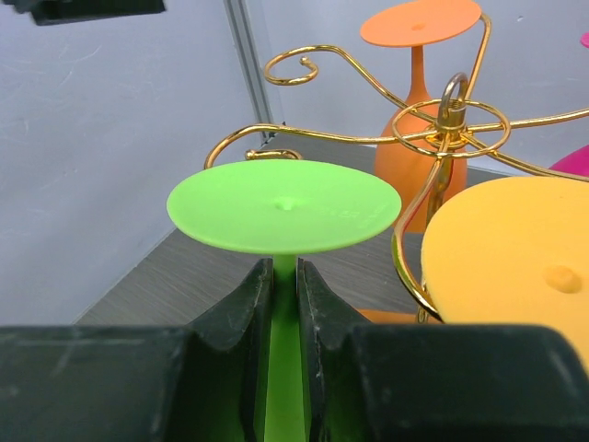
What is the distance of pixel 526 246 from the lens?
10.2cm

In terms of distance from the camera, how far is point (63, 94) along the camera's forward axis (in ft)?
1.66

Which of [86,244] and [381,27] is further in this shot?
[86,244]

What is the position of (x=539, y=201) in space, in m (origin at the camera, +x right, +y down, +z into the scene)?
(0.077, -0.007, 0.110)

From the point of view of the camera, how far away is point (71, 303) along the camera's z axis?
0.60 m

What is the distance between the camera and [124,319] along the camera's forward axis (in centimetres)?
54.3

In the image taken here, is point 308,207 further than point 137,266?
No

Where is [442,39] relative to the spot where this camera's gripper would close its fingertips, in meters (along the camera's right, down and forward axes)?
(0.094, -0.129, 0.065)

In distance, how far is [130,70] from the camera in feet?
1.89

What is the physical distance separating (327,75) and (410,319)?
0.50 meters

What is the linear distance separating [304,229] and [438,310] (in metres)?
0.04

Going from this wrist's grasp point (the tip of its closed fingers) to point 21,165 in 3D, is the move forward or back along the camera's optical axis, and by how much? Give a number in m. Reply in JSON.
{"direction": "forward", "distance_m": 0.341}

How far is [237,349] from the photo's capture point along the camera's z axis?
0.199ft

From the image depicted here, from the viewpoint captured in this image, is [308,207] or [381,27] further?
[381,27]

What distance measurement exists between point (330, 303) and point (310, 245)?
17 mm

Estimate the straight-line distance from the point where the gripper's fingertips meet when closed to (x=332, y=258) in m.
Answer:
0.41

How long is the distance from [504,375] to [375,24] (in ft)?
0.90

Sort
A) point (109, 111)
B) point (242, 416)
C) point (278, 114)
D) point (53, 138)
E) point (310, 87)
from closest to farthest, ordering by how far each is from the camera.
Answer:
point (242, 416)
point (53, 138)
point (109, 111)
point (310, 87)
point (278, 114)

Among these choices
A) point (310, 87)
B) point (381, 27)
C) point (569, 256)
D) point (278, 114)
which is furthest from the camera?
point (278, 114)

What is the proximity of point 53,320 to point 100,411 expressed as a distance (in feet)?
2.25

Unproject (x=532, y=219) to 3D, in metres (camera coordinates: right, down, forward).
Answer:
(0.072, -0.002, 0.107)

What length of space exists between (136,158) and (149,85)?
12.7 centimetres

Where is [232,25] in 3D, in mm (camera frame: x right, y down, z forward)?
(-113, -395, 709)

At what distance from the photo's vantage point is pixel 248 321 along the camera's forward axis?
0.08 metres

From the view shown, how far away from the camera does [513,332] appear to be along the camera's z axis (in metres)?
0.03

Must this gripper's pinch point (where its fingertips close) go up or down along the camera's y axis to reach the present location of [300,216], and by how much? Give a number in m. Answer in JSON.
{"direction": "up", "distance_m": 0.020}

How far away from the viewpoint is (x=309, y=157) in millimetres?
752
